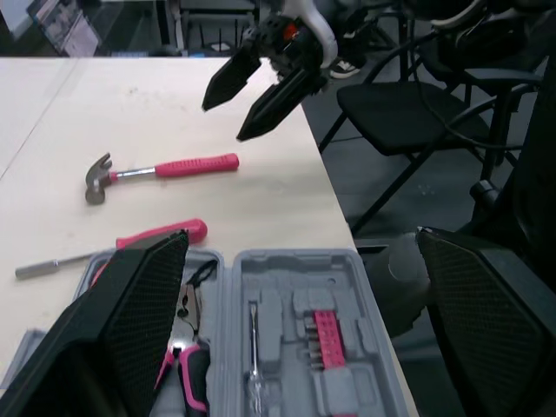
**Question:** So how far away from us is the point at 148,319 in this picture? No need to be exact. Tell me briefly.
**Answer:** Estimated at 3 inches.

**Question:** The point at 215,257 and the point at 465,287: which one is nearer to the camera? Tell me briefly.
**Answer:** Going with the point at 465,287.

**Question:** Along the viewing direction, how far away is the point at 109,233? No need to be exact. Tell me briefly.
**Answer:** 14 inches, roughly.

